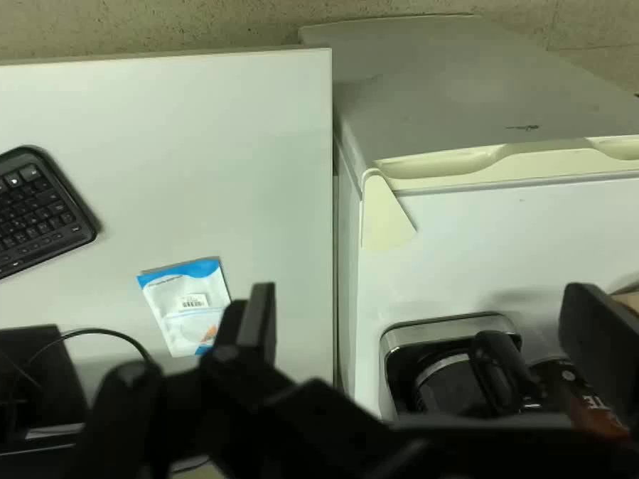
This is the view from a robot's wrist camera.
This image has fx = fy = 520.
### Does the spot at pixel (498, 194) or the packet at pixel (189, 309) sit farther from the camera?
packet at pixel (189, 309)

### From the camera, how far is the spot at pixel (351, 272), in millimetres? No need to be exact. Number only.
805

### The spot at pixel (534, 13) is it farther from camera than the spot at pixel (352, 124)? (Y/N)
Y

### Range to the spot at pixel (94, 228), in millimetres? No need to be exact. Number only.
795

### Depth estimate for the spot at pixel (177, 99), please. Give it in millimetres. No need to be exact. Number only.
701

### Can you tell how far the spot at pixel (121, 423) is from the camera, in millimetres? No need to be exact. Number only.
92

